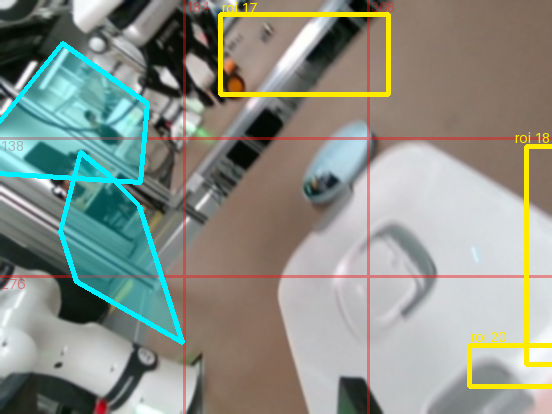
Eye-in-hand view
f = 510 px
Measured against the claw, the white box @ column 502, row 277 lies right.
